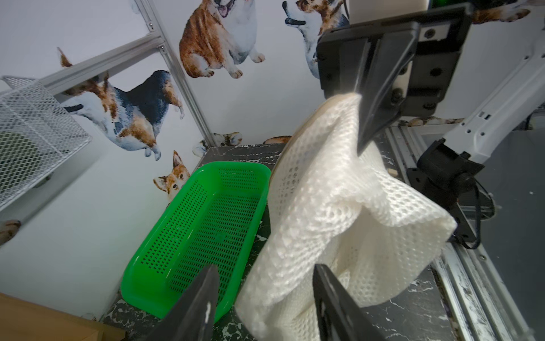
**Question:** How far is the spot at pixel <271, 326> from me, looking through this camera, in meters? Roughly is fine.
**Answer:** 0.10m

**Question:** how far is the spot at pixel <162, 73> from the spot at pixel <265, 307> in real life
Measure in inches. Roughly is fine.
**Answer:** 30in

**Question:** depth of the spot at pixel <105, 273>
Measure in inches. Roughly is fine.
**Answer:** 19in

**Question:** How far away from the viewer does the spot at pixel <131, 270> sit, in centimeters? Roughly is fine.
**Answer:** 41cm

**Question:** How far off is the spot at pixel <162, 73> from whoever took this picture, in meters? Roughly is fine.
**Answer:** 0.67m

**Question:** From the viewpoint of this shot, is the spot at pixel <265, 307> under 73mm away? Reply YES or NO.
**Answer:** NO

